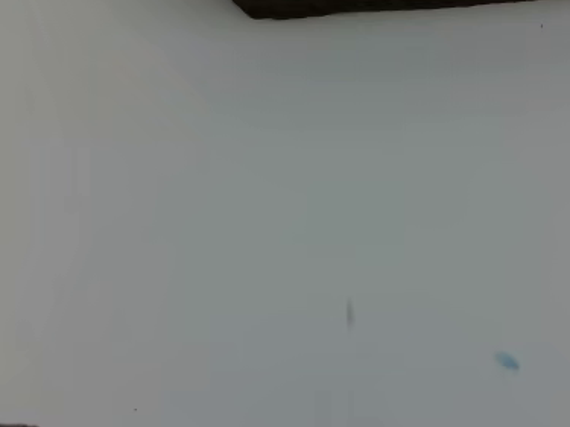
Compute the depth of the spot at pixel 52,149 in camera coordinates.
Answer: It's roughly 47.6cm from the lens.
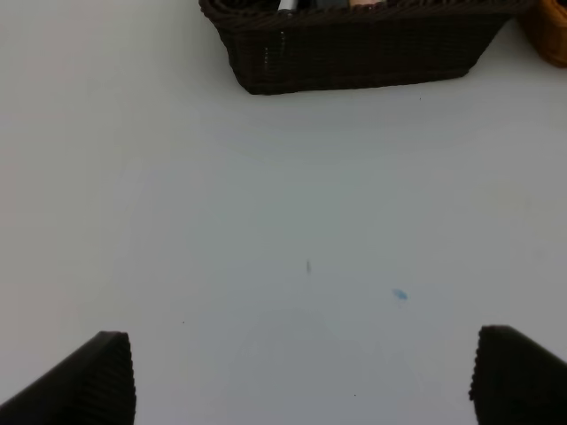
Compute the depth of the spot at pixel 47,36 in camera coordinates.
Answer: It's roughly 57.5cm from the lens.
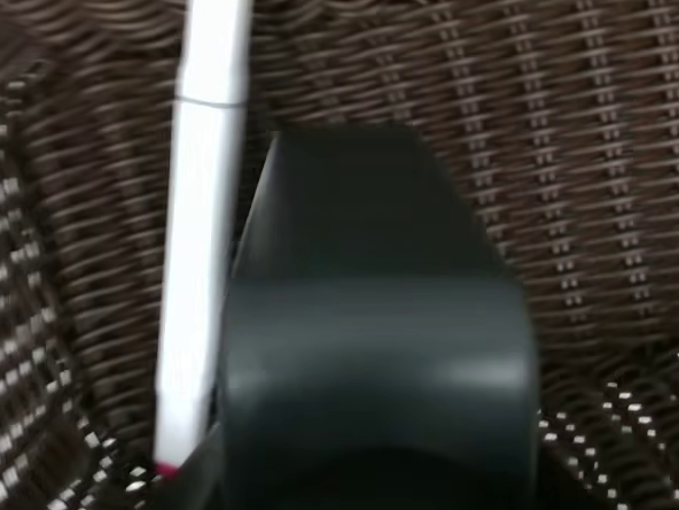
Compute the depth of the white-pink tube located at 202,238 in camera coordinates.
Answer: It's roughly 20.2cm from the lens.
